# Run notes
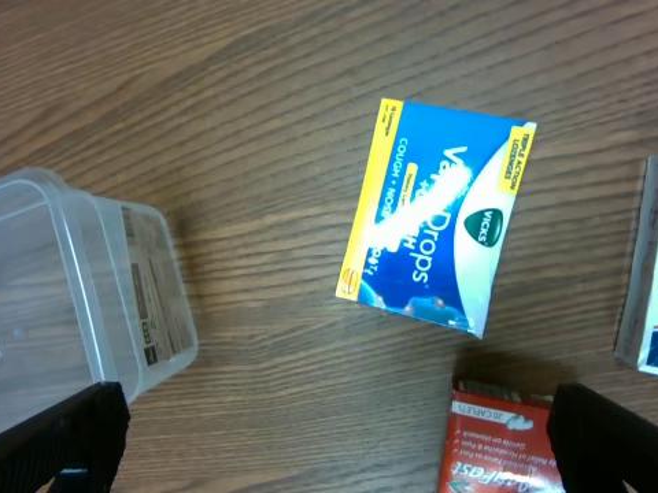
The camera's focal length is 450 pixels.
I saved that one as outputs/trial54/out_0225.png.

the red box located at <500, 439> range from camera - 22.3cm
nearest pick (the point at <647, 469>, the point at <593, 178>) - the point at <647, 469>
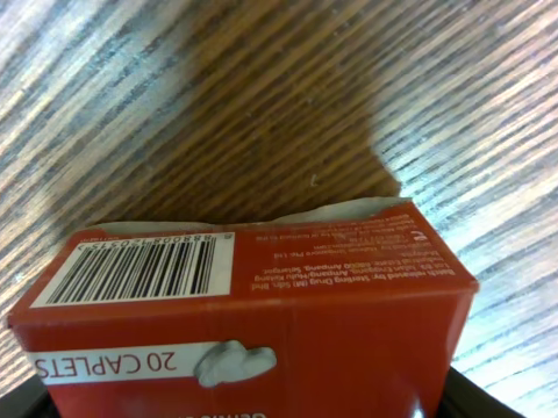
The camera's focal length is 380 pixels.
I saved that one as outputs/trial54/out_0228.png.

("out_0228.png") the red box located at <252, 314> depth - 5.3cm
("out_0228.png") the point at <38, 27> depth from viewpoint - 6.1cm
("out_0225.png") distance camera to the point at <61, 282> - 33.0cm
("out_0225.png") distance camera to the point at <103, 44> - 31.8cm
